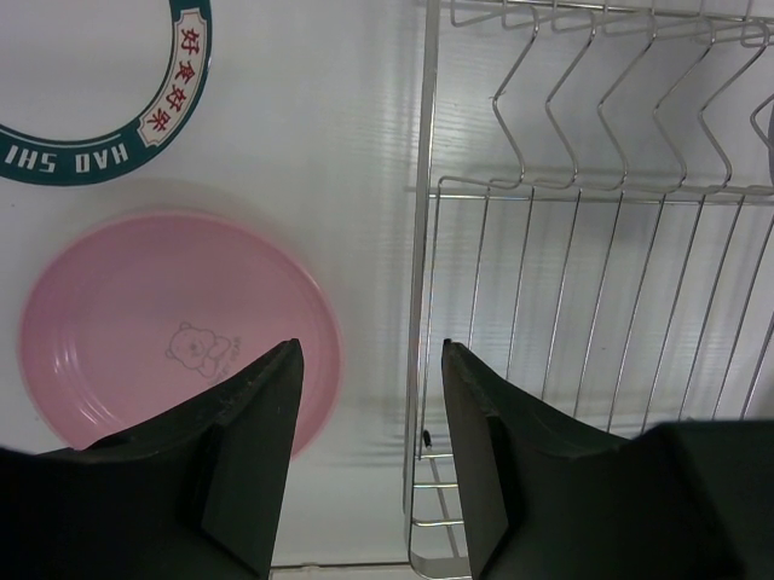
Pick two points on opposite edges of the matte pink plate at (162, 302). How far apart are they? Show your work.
Real size ≈ 19.7 cm
Edges: (21, 326), (339, 336)
Size in pixels = √((339 - 21)² + (336 - 326)²) = 318 px
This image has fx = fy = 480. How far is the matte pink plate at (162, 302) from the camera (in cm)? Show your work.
Depth = focal length × real size / size in pixels = 480 × 19.7 / 318 = 29.7 cm
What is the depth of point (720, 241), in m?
0.352
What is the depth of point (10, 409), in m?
0.319
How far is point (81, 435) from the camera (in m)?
0.319
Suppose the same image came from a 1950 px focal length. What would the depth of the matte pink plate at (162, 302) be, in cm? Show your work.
Depth = focal length × real size / size in pixels = 1950 × 19.7 / 318 = 120.8 cm
